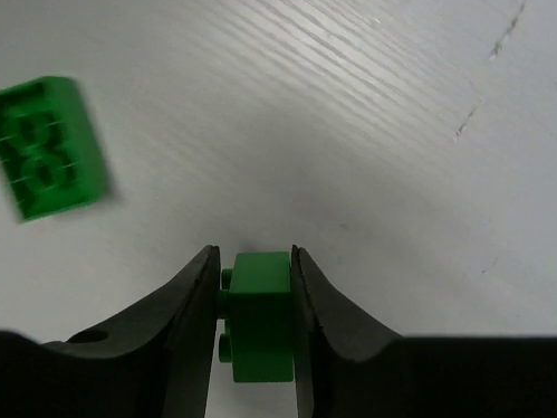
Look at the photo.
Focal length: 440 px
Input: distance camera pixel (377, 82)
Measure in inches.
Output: 6.7 in.
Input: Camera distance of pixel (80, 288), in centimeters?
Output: 19.7 cm.
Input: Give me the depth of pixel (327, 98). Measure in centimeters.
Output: 17.4 cm.
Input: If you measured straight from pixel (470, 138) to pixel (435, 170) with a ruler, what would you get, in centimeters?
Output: 1.8 cm.
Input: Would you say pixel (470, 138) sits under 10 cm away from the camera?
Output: Nope.
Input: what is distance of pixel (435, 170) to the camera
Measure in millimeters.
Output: 178 mm.
